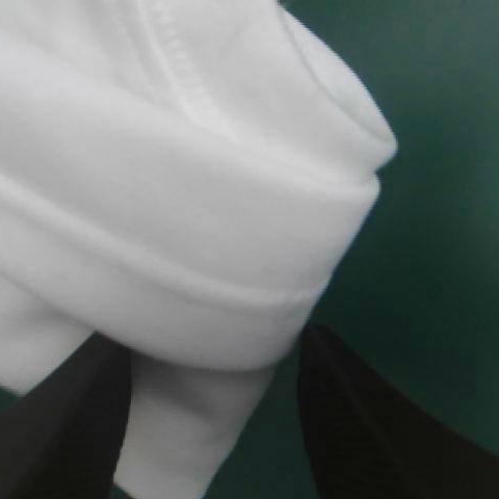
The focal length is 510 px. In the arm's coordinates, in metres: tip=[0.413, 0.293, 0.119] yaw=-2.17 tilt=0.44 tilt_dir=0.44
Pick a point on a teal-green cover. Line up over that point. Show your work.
Teal-green cover: at (435, 293)
Going straight down, the gripper lands at: (215, 360)
Gap right in the picture: about 0.047 m
Gap up in the picture: about 0.016 m
Picture right, in the arm's axes = (cos(yaw), sin(yaw)) = (cos(-2.17), sin(-2.17)) = (-0.564, -0.826)
Picture up, in the arm's axes = (-sin(yaw), cos(yaw)) = (0.826, -0.564)
Move = gap right * picture right + gap up * picture up = 0.047 * (-0.564, -0.826) + 0.016 * (0.826, -0.564) = (-0.013, -0.048) m
New position = tip + move = (0.413, 0.293) + (-0.013, -0.048) = (0.400, 0.245) m
Length of the move = sqrt((-0.013)^2 + (-0.048)^2) = 0.050 m
Lined up before the move (within 0.02 m)? 0.050 >= 0.02, so no
